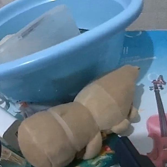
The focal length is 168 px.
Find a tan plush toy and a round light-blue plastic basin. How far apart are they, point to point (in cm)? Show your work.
Tan plush toy: pixel (87, 124), depth ≈ 11.9 cm
Round light-blue plastic basin: pixel (60, 70), depth ≈ 13.7 cm
Gap across the image ≈ 4.5 cm
Depth gap = 13.7 − 11.9 = 1.8 cm
Straight-line distance = √(gap across the image² + depth gap²) = √(4.5² + 1.8²) = 4.8 cm
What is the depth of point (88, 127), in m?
0.119
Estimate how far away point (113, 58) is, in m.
0.170
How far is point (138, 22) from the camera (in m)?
0.643
